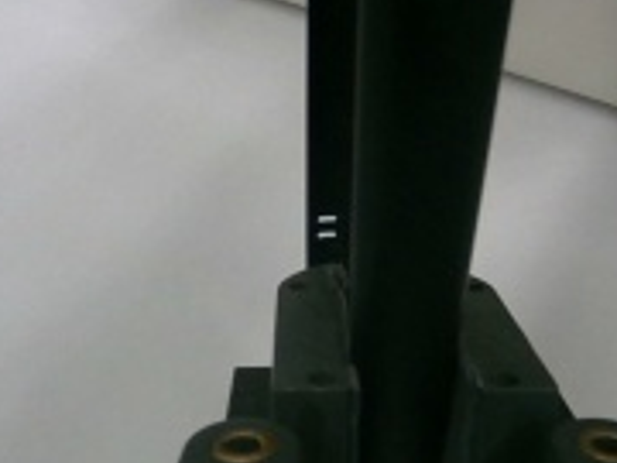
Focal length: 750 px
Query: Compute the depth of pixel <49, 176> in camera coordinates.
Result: ~10.0 in
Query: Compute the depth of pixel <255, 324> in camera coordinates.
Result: ~8.4 in
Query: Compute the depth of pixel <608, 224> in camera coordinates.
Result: ~9.6 in
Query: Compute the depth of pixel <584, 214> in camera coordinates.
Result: ~9.7 in
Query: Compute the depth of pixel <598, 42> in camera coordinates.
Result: ~10.2 in
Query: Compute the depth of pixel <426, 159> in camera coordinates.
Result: ~2.7 in
